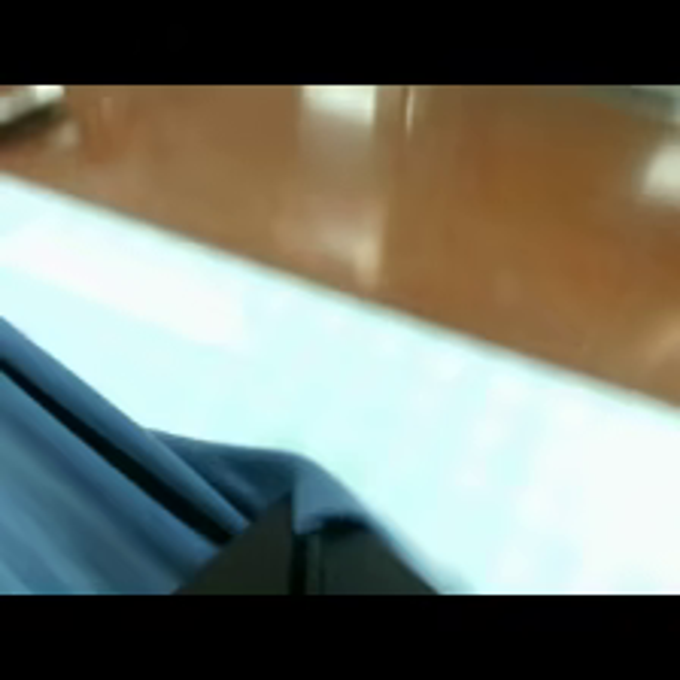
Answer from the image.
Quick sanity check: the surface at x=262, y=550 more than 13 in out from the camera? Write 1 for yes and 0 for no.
0
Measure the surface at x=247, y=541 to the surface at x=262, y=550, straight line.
0.2 in
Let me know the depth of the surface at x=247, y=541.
6.1 in
